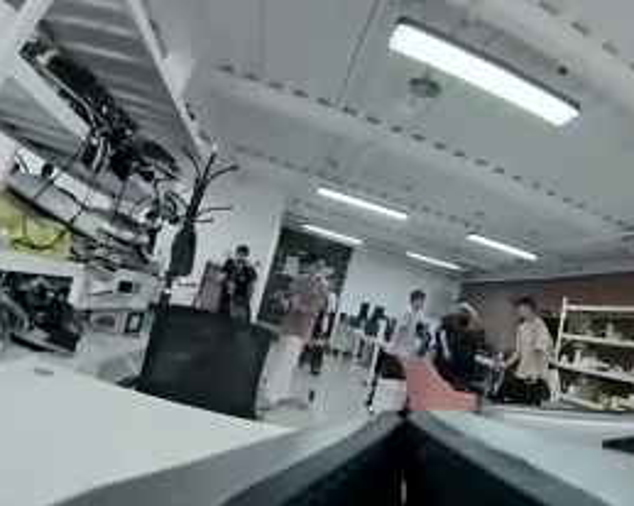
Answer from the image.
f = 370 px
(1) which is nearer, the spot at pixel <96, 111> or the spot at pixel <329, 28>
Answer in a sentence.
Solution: Out of the spot at pixel <96, 111> and the spot at pixel <329, 28>, closest to the camera is the spot at pixel <96, 111>.
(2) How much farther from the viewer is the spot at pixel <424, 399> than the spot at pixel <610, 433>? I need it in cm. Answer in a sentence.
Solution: The range offset of the spot at pixel <424, 399> beyond the spot at pixel <610, 433> is 301 cm.
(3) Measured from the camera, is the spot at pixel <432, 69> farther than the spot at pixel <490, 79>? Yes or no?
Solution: Yes.
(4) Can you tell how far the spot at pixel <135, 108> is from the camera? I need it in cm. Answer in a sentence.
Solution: Along the camera's viewing axis, the spot at pixel <135, 108> is 200 cm out.
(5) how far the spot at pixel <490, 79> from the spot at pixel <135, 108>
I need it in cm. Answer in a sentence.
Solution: The spot at pixel <135, 108> lies at a distance from the spot at pixel <490, 79> of about 201 cm.
